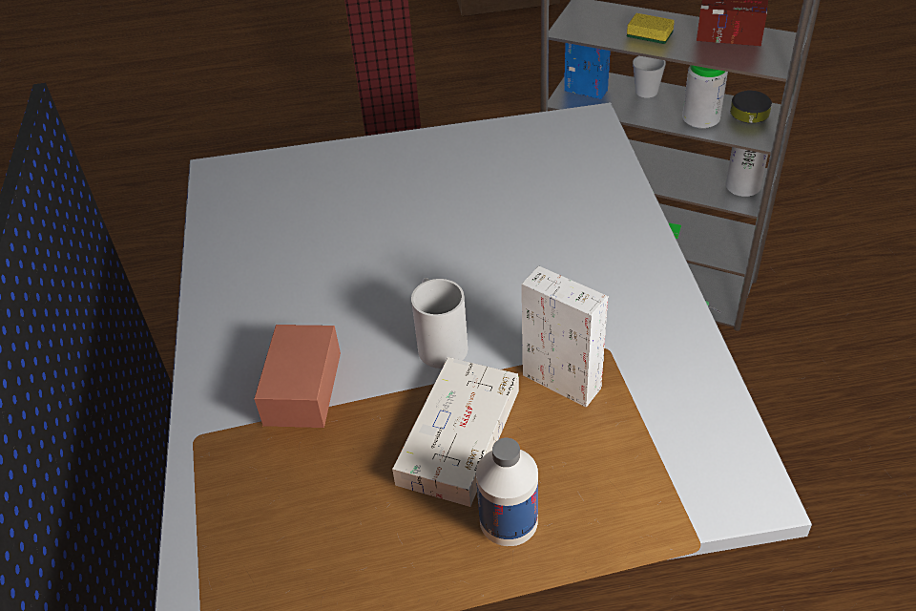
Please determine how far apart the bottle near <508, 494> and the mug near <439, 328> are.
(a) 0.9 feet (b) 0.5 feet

(a)

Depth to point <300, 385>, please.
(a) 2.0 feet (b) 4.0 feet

(b)

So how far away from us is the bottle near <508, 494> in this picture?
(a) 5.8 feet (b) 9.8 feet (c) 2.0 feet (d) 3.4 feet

(d)

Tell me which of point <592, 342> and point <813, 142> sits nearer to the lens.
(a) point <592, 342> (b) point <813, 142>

(a)

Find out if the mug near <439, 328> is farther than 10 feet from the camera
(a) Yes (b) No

(b)

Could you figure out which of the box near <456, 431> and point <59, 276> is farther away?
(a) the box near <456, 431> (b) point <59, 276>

(b)

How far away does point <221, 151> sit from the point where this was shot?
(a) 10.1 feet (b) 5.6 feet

(a)

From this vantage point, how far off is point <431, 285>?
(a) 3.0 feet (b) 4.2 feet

(b)

